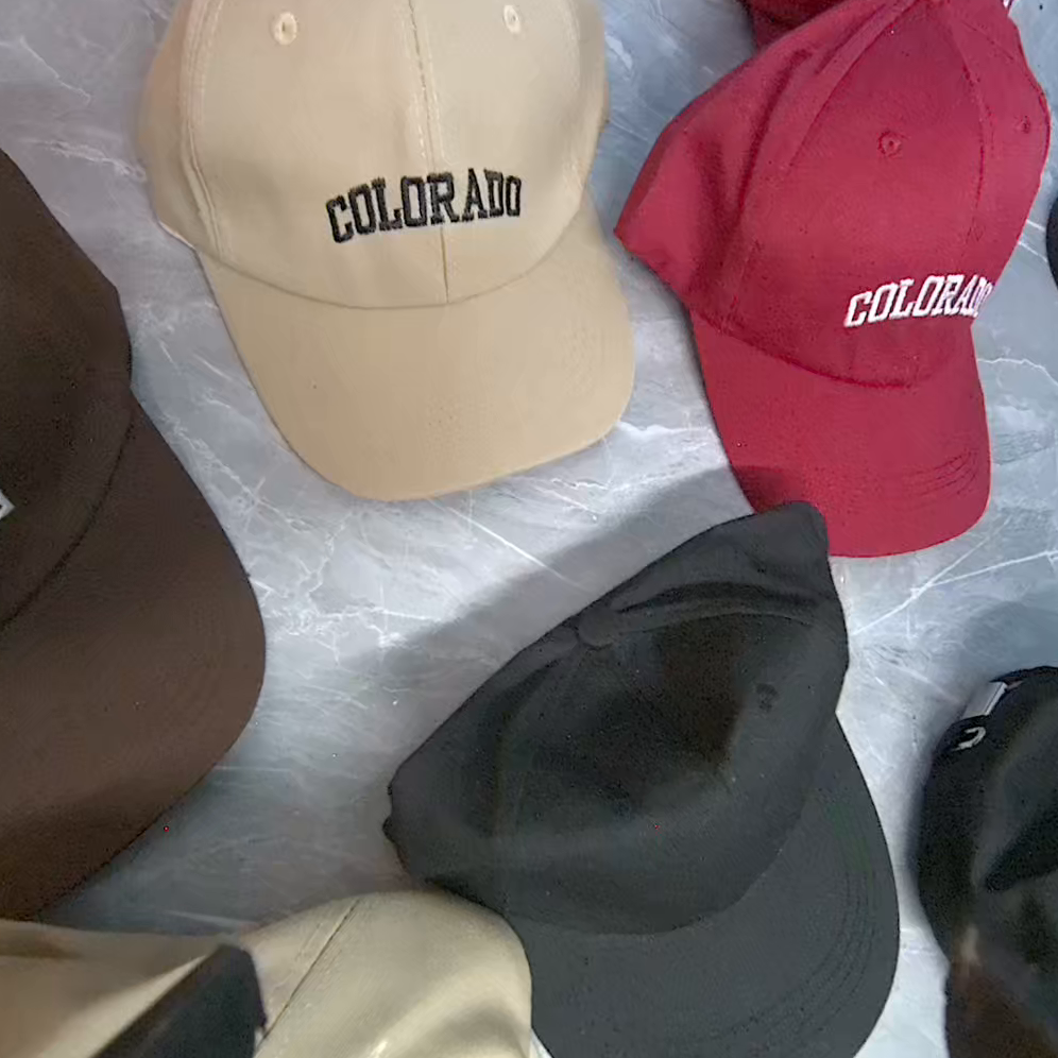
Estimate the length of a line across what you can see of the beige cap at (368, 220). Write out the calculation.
Actual span ≈ 17.9 cm
Edges: (179, 237), (589, 201)
Apparent span = √((589 - 179)² + (237 - 201)²) = 412 px
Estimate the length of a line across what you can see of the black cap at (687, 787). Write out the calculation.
Actual span ≈ 21.0 cm
Edges: (562, 625), (873, 1026)
Apparent span = √((873 - 562)² + (1026 - 625)²) = 507 px
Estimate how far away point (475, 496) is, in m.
0.319
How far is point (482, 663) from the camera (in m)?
0.306
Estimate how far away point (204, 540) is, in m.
0.279
